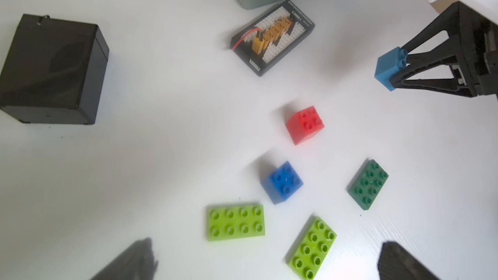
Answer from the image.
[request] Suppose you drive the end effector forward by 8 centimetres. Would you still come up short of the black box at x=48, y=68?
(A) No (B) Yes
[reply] B
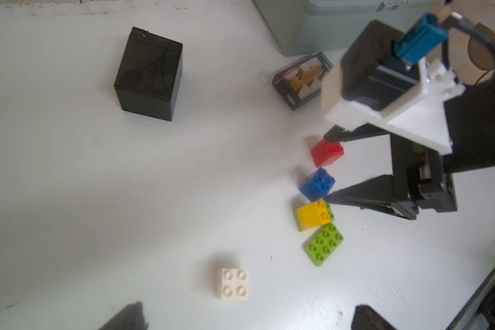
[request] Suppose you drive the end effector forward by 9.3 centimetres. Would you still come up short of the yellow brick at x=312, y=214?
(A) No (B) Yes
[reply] B
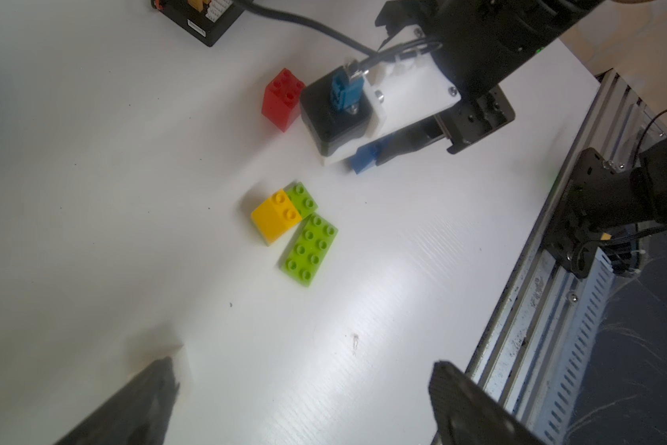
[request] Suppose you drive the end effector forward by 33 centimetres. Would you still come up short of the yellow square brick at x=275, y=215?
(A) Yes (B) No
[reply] B
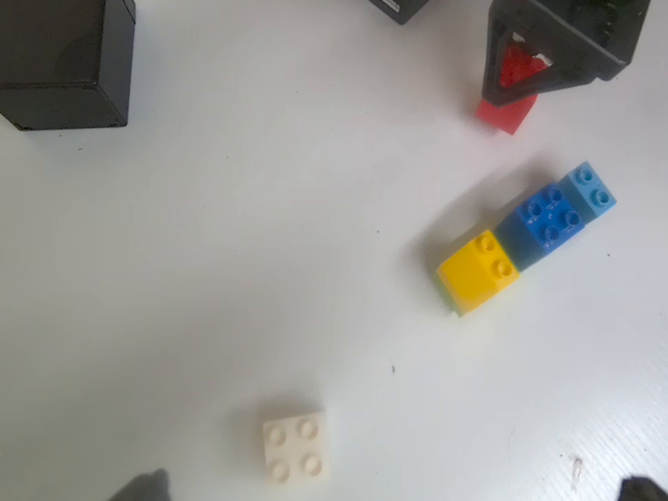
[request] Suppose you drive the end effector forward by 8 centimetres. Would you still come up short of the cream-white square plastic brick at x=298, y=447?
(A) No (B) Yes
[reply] B
